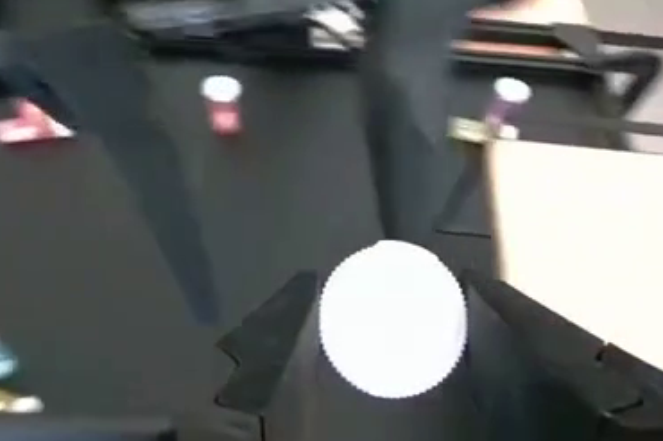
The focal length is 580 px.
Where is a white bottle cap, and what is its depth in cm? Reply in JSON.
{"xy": [393, 309], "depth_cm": 10.3}
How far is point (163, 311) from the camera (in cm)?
49.9
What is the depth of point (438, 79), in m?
0.154
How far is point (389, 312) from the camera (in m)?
0.102
